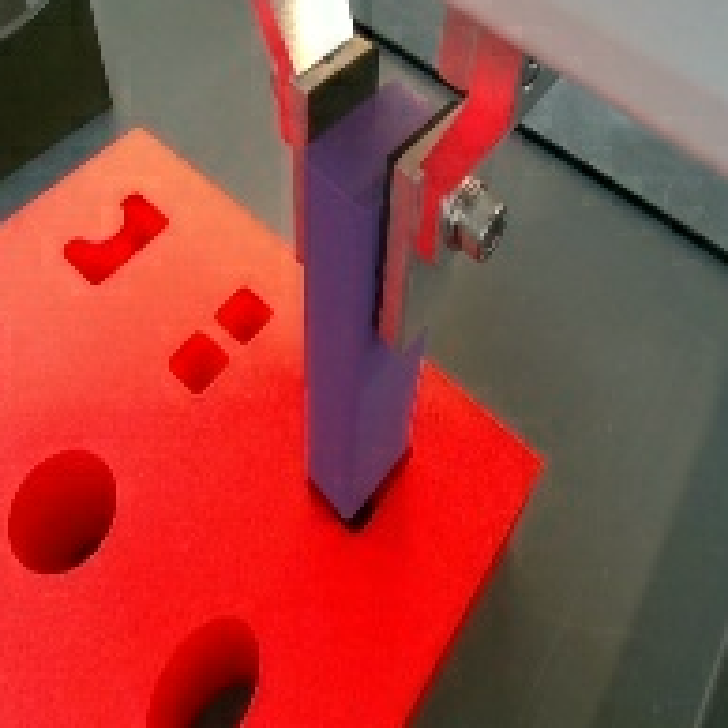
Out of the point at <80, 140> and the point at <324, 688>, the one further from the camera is the point at <80, 140>.
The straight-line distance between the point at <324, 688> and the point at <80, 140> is 12.3in.
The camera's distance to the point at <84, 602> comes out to 6.9in.
